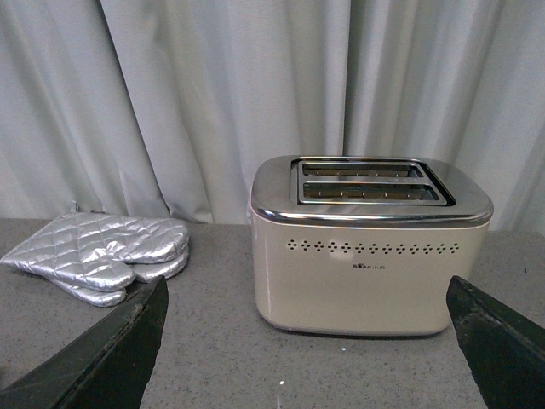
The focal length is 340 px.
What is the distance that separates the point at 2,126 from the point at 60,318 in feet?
1.133

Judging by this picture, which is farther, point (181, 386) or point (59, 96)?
point (59, 96)

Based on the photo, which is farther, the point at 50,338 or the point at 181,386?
the point at 50,338

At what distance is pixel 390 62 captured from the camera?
50.7cm

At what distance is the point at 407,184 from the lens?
372 millimetres

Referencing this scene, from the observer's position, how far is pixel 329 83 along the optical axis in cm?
50.3

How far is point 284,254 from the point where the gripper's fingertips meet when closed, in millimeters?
252

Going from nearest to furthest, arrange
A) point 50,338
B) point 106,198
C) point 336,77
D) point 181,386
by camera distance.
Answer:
point 181,386
point 50,338
point 336,77
point 106,198

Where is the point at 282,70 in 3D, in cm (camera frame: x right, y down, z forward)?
(1.3, -19.8, 48.3)

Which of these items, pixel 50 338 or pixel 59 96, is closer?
pixel 50 338

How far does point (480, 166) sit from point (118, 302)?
62.6cm

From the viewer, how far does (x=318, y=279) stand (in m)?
0.364

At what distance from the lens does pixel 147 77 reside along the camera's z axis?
0.493m

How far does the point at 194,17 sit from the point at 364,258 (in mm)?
405

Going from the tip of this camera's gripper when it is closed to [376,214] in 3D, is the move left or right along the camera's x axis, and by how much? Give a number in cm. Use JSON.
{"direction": "right", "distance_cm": 9.1}

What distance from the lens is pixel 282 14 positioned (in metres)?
0.451

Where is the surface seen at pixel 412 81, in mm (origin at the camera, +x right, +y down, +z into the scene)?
(225, -204, 542)

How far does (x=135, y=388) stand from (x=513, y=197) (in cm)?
67.2

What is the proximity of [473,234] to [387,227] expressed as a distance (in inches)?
3.39

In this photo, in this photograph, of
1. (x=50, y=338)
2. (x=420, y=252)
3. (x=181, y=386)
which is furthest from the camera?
(x=50, y=338)

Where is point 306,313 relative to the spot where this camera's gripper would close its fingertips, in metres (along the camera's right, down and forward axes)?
(0.031, 0.101, 0.295)

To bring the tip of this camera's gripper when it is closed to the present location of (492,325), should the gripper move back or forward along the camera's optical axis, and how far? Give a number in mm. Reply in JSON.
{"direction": "back", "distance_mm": 19}

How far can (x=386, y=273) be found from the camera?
35.0 cm

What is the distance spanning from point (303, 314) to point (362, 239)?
12.7 centimetres

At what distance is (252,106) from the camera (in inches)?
19.93

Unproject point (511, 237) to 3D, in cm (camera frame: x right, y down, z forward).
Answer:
(42.3, 5.1, 59.6)

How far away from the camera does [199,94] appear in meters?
0.546
